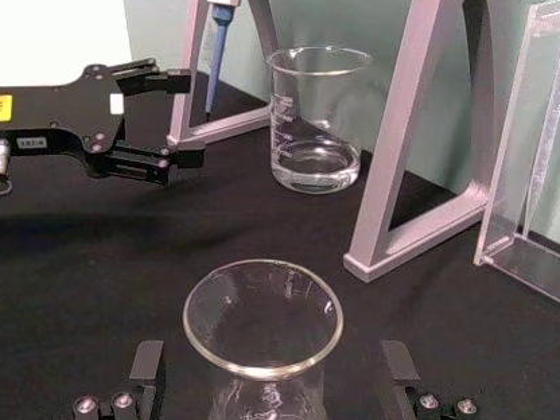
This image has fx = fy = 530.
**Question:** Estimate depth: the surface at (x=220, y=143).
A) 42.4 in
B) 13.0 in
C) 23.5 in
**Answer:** C

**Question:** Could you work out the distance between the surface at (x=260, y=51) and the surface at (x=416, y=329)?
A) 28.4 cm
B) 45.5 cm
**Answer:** B

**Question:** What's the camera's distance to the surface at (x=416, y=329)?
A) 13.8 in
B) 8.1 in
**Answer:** A

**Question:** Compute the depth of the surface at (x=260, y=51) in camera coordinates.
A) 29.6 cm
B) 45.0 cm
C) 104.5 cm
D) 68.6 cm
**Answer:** D

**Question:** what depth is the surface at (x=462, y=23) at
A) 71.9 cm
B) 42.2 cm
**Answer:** B

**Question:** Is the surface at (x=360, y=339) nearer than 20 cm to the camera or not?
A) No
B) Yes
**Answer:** A

